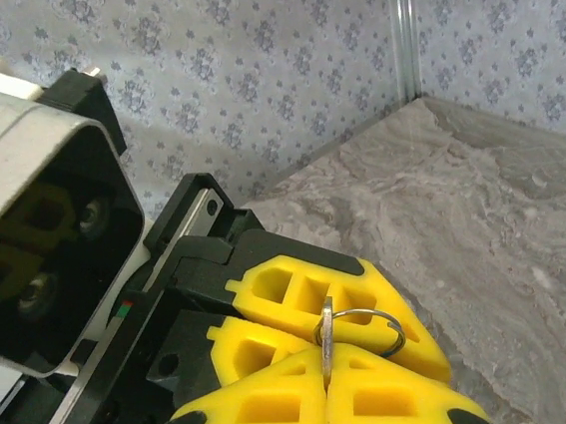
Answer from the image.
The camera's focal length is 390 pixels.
- up or down, end-effector frame, gripper line to the key at (324, 329), how far
Answer in a sentence.
- That's 1.4 cm up, gripper frame.
- What distance is the key at (324, 329) from the camera at? Tell me briefly.
- 8.4 cm from the camera.
